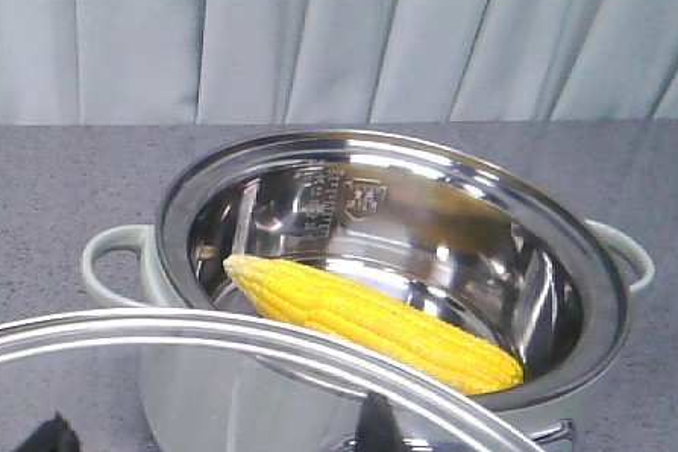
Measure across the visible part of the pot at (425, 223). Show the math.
Real size ≈ 22.9 cm
Edge pixels: (169, 190), (621, 344)
Apparent size = √((621 − 169)² + (344 − 190)²) = 478 px
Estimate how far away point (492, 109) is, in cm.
83.2
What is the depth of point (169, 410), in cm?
36.2
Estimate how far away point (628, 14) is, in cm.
78.8
